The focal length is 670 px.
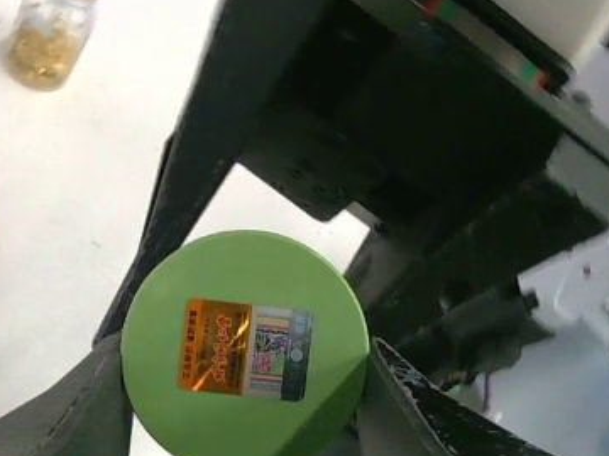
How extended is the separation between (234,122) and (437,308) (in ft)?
0.230

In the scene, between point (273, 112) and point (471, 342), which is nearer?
point (273, 112)

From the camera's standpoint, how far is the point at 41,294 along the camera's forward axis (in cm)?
41.5

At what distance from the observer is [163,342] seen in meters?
0.127

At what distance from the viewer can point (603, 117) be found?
71.4 cm

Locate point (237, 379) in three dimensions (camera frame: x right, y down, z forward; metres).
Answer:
(-0.013, 0.030, 0.128)

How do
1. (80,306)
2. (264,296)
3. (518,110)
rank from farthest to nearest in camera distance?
1. (80,306)
2. (518,110)
3. (264,296)

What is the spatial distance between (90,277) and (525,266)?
346 millimetres

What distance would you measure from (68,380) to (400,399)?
0.194ft

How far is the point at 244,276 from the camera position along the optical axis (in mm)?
130

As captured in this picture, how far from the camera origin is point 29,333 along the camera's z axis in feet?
1.301

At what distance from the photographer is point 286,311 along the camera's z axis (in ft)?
0.429

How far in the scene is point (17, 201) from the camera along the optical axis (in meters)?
0.439

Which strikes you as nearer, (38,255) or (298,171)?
(298,171)

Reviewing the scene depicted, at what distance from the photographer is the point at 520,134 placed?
0.155m

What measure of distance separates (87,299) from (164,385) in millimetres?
328

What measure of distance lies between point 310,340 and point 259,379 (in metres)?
0.013

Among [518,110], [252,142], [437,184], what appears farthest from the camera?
[252,142]

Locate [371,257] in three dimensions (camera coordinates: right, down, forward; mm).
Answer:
(21, 10, 211)

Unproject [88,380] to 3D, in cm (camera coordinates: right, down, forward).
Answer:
(-3.8, 2.7, 11.2)

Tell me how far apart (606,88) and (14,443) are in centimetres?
72.3

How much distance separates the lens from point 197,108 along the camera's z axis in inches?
6.39

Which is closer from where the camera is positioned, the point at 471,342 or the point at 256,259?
the point at 256,259
